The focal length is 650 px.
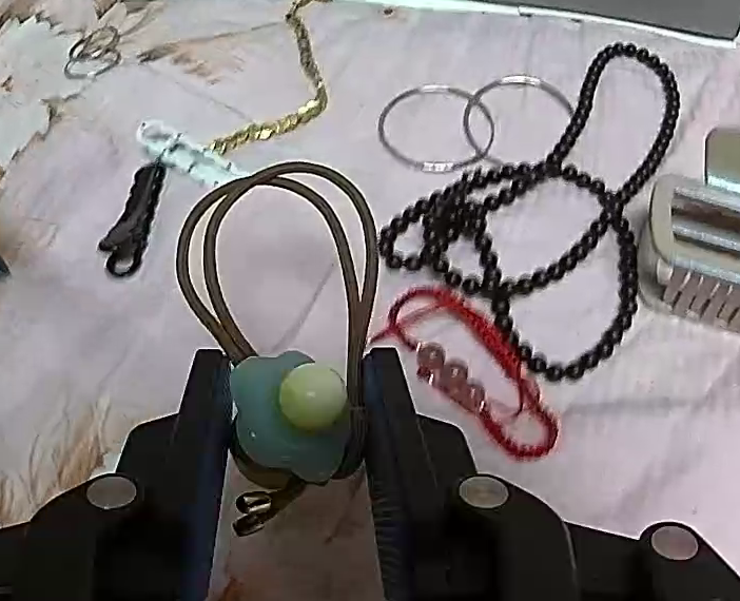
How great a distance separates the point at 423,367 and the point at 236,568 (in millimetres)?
78

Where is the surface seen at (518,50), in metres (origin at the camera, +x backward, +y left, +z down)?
(-0.264, -0.067, -0.107)

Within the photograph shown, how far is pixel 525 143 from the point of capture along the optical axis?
0.235 meters

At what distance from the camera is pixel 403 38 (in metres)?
0.275

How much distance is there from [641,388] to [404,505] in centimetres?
12.4

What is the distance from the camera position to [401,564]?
7.7 centimetres

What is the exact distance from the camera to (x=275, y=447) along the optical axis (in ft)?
0.367

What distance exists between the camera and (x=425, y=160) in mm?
235

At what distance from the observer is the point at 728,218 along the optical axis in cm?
18.8

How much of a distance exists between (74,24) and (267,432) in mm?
303

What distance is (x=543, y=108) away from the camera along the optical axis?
9.63 inches

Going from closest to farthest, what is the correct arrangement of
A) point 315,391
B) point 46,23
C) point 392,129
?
1. point 315,391
2. point 392,129
3. point 46,23

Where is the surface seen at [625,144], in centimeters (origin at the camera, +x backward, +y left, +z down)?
(-23.1, -10.0, -5.6)

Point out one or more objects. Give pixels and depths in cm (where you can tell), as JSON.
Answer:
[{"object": "green flower bead", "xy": [293, 410], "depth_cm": 11.0}, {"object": "black bead necklace", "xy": [536, 220]}]

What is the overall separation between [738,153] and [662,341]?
6.4 centimetres

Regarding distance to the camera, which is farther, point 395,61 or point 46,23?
point 46,23

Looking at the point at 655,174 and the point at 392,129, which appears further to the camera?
the point at 392,129

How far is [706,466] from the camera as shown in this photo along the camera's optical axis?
0.164 m
